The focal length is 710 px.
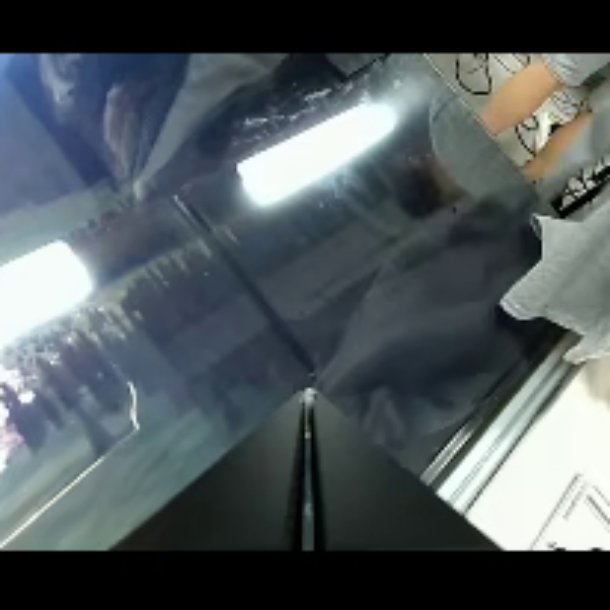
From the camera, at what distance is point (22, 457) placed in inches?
22.09

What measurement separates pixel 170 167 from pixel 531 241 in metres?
0.54

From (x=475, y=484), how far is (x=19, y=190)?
56.4 cm

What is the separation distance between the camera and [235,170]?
0.81m

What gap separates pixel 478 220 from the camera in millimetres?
990

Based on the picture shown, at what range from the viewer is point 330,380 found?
753 millimetres

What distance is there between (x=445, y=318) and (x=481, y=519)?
0.24 m

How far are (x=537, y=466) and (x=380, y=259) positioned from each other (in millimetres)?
309

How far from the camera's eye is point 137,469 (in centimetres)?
60.2

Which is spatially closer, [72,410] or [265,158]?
[72,410]

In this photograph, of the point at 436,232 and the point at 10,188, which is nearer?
the point at 10,188

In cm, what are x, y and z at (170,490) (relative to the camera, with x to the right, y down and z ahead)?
(-11.5, 15.9, 60.5)

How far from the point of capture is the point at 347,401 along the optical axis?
0.75 metres

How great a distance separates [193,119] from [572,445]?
1.986 ft

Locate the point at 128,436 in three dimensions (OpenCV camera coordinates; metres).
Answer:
(-0.153, 0.114, 0.612)

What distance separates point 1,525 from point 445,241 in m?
0.63

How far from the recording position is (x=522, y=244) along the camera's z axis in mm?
1014

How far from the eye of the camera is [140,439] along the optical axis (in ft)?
2.02

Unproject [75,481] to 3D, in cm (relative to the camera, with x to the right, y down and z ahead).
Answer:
(-18.7, 14.4, 57.3)

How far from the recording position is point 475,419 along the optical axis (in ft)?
2.73

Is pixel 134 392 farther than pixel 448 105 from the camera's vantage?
No
